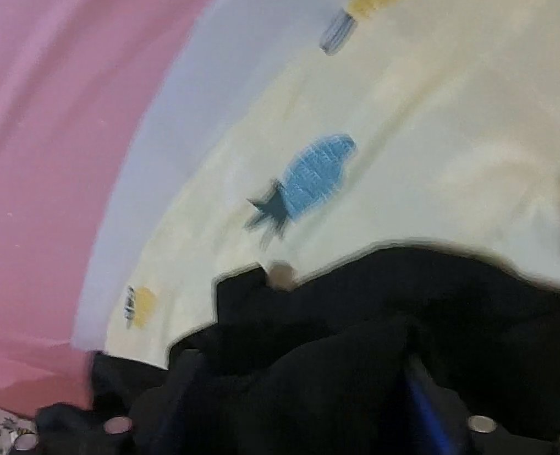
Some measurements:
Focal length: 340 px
Operator: I'd like the distance from the camera to the surface at (459, 305).
Robot: 16.4 cm
Operator: At what distance from the camera does the surface at (104, 198) appear?
Robot: 60.6 cm
Operator: Which lies at the greater depth: the surface at (192, 108) or the yellow sheet near (492, 83)?
Robot: The surface at (192, 108)
Operator: Camera-to-surface at (542, 111) range?
Robot: 16.8 cm
Operator: Estimate the camera's range to the surface at (163, 180).
Robot: 60.1 cm
Operator: Seen from the camera, which is farther off, the surface at (426, 296) or the surface at (34, 305)?
Robot: The surface at (34, 305)
Operator: Measure how far the yellow sheet near (492, 83) and the surface at (459, 305) are from each other.
Robot: 17.3 cm
